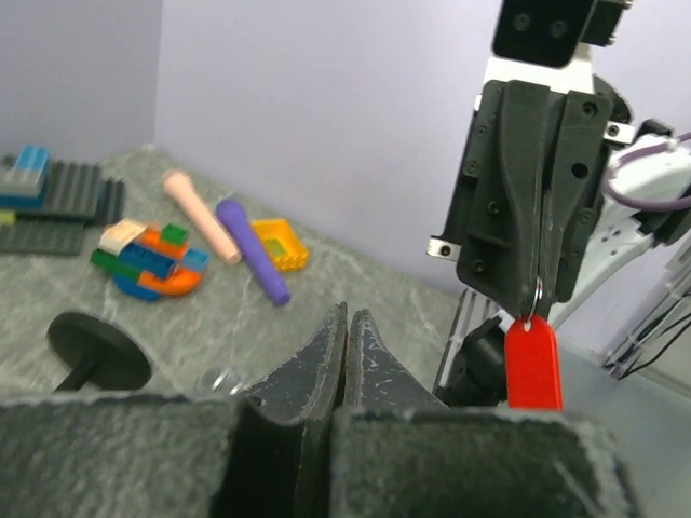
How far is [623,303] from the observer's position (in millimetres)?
792

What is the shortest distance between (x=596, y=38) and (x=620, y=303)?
2.313 ft

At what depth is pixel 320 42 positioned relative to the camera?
30.44 inches

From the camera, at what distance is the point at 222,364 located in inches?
23.35

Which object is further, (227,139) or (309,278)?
(227,139)

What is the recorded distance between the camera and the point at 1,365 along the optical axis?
1.674 feet

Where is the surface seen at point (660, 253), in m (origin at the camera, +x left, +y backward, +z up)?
(-0.519, -0.734, 0.010)

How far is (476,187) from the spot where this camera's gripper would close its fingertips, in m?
0.122

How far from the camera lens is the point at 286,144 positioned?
88.0 centimetres

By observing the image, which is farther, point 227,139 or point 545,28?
point 227,139

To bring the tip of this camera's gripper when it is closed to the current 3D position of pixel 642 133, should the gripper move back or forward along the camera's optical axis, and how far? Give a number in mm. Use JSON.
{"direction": "forward", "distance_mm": 323}

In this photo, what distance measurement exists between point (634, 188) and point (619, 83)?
1.028 feet

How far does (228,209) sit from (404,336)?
361 mm

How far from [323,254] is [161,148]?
1.421ft

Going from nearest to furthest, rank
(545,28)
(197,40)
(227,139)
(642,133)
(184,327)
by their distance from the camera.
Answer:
1. (545,28)
2. (642,133)
3. (184,327)
4. (197,40)
5. (227,139)

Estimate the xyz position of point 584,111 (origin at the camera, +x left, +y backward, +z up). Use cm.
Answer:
(-11.3, -21.4, 7.0)

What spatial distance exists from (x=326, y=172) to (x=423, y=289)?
0.283 meters

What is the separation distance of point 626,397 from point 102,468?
916 mm

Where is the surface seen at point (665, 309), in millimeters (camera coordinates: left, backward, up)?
(-525, -729, -82)

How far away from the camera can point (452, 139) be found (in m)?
0.764

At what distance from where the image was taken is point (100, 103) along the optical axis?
2.702 feet

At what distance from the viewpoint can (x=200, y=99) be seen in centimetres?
90.7

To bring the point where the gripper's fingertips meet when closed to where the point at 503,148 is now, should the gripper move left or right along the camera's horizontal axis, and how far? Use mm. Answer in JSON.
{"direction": "right", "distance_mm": 70}

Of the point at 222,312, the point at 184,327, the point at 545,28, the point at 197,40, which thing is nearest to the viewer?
the point at 545,28

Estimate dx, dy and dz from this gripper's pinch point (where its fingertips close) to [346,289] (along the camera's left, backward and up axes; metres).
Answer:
(0.001, -0.636, -0.033)

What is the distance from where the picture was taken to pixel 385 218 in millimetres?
873
